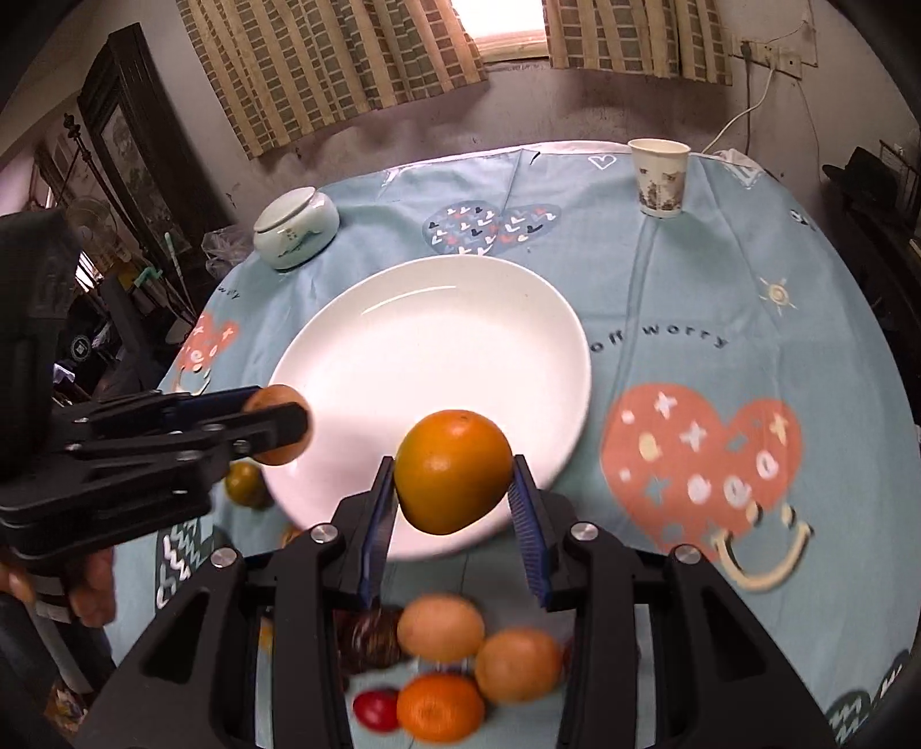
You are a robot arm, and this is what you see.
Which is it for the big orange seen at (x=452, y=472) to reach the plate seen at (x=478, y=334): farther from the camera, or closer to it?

farther

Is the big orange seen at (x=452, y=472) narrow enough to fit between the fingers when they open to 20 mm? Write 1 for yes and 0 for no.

0

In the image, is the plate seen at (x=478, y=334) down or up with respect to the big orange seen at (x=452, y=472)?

up

